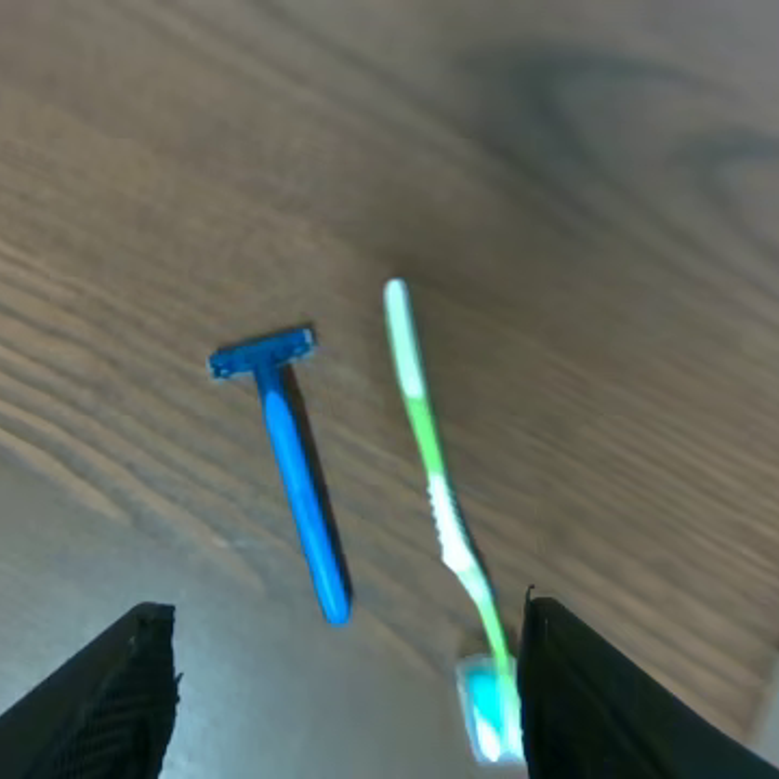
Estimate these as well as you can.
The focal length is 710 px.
(1) Pushing the razor near <295, 477> over toward the toothbrush near <440, 509>: left or right, camera view?
1. right
2. left
Solution: 1
(2) Copying the photo's arrangement of the razor near <295, 477> and the toothbrush near <440, 509> onto a shelf, which side would the razor near <295, 477> occupy, right or left?
1. left
2. right
Solution: 1
